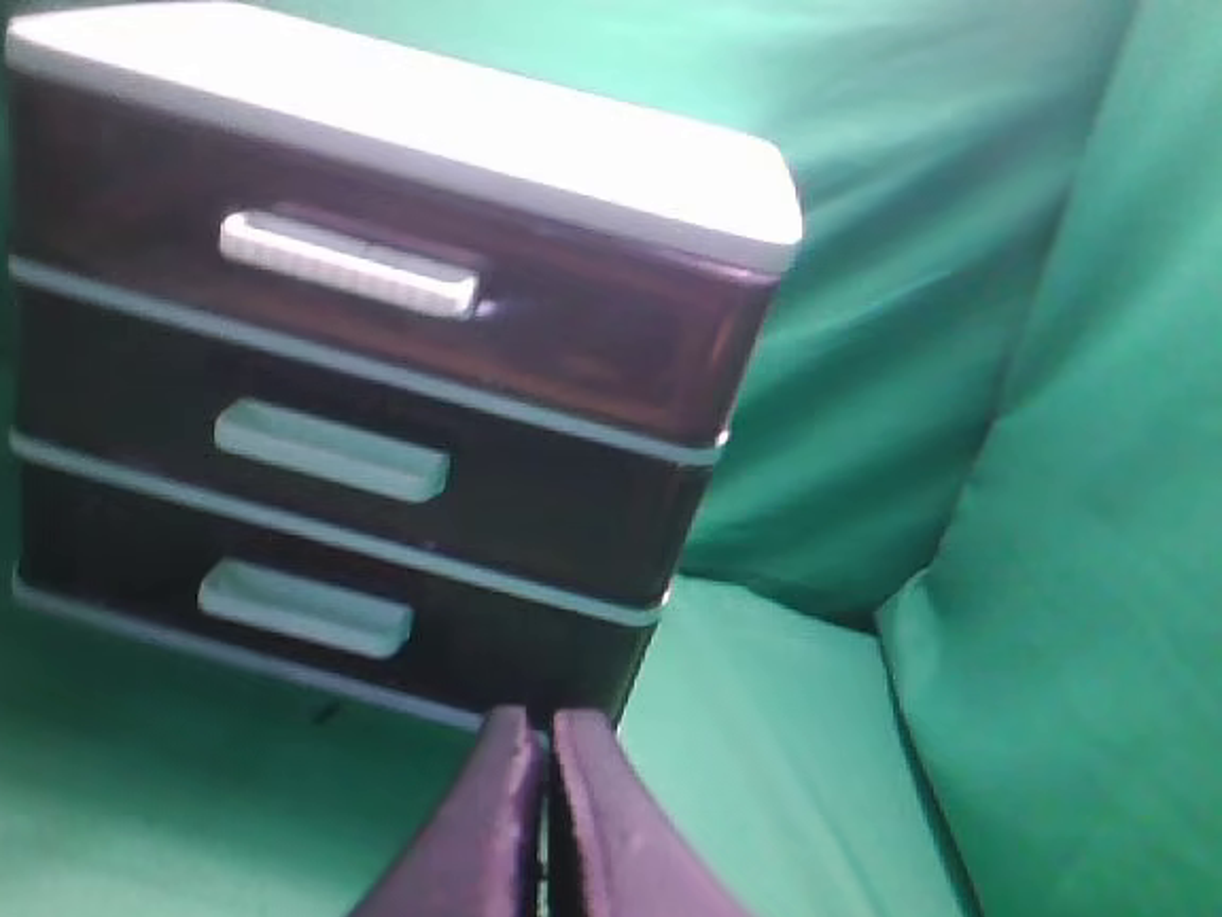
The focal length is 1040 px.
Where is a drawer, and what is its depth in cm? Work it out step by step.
Pixel: (168, 567)
Edges: (23, 532), (628, 686)
Apparent span = √((628 − 23)² + (686 − 532)²) = 624 px
Real span ≈ 31.6 cm
Depth = focal length × real span ÷ apparent span = 1040 × 31.6 ÷ 624 = 52.7 cm
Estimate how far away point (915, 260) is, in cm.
65.4
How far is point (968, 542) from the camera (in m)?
0.690
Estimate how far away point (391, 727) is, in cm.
53.9
